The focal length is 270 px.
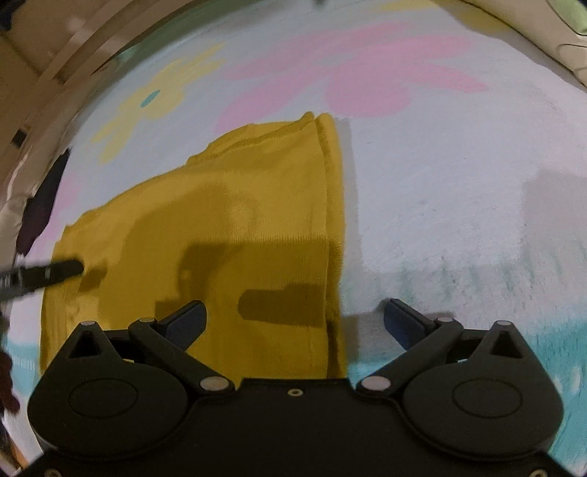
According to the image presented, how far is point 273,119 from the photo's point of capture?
8.73 inches

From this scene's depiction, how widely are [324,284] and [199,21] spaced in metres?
0.768

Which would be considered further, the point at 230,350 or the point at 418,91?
the point at 418,91

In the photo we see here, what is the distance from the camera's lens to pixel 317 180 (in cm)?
15.9

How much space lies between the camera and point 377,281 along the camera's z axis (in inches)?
5.49

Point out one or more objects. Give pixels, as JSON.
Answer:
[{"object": "dark cloth", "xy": [44, 206]}]

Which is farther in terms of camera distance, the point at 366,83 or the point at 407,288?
the point at 366,83

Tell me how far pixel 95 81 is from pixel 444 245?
1146 mm

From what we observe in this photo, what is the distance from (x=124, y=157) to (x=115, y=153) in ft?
0.150

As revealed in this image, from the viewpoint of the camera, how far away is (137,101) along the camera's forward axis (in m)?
0.402

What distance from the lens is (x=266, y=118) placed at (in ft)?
0.743

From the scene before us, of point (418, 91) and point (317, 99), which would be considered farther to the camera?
point (317, 99)

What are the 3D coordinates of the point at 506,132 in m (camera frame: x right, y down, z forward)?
(0.151, -0.081, 0.143)

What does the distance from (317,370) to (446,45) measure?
0.314 meters

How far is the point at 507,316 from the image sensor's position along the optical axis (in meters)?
0.106

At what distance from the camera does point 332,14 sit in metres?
0.294

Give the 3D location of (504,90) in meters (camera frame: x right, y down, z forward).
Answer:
(0.176, -0.132, 0.156)

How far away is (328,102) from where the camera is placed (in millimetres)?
209
